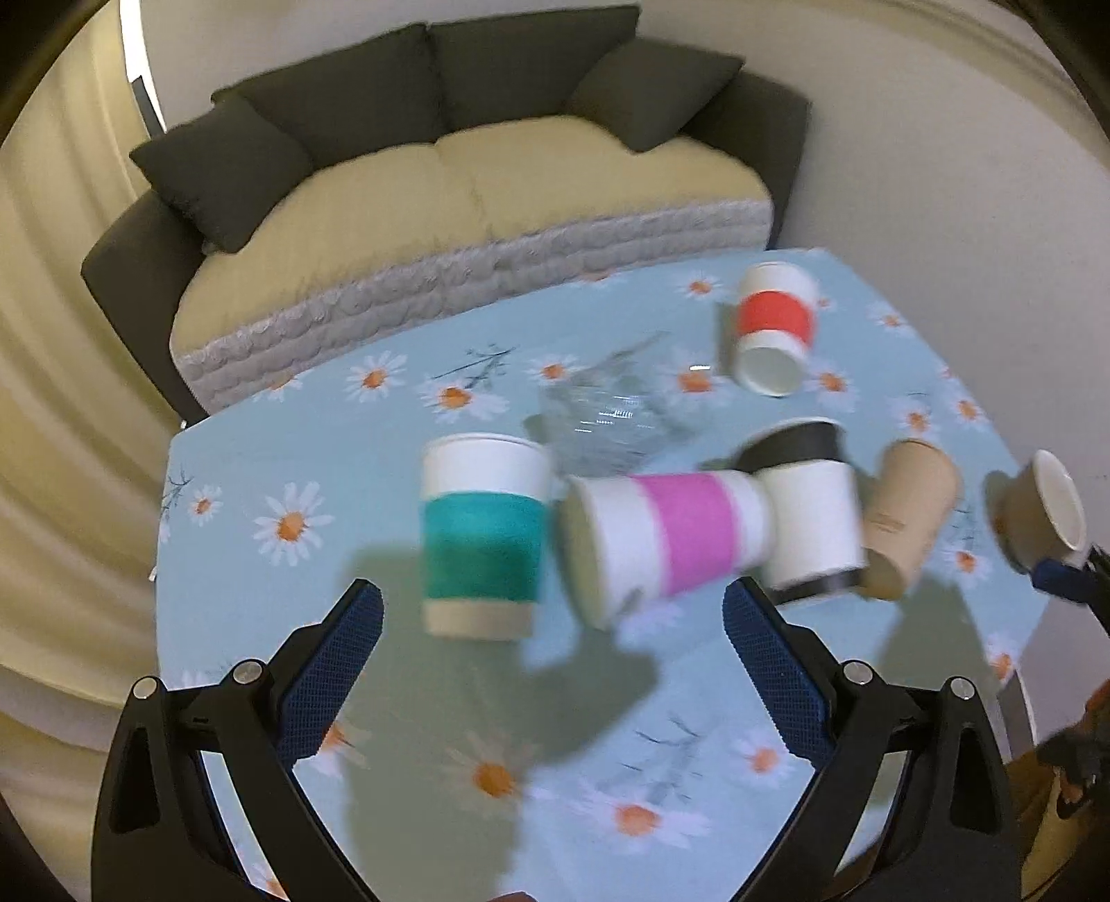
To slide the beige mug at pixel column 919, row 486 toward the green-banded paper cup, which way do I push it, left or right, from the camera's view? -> left
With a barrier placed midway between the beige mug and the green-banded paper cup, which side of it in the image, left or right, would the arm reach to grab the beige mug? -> right
